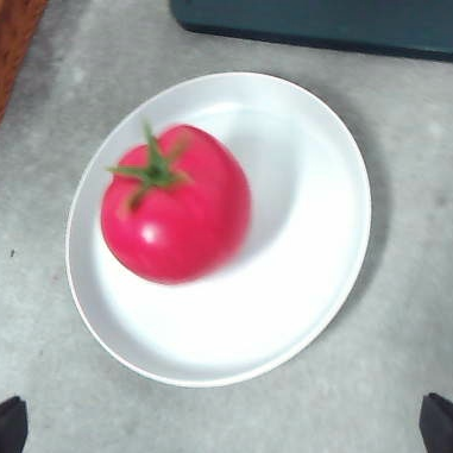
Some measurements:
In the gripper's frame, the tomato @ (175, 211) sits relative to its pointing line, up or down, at 1.3cm up.
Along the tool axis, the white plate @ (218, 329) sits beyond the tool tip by 17.0cm.
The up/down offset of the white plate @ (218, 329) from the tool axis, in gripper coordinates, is 6.3cm down.
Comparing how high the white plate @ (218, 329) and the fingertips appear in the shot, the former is higher.
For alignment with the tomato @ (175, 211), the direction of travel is left.
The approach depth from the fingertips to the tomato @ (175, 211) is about 14.3cm.
